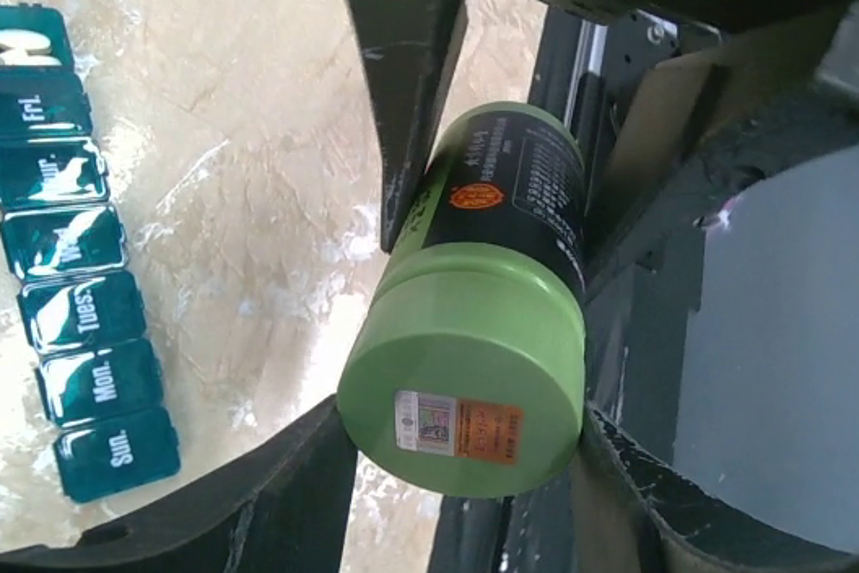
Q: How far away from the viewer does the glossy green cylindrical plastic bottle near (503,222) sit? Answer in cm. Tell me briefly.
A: The glossy green cylindrical plastic bottle near (503,222) has a depth from the camera of 14cm.
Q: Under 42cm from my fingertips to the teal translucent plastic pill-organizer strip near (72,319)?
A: yep
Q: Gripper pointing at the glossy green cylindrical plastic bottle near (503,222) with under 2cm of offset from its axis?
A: nope
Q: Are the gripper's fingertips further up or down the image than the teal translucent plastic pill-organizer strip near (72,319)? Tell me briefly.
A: In the image, the gripper's fingertips appear further down.
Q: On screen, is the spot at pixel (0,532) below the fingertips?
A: Yep.
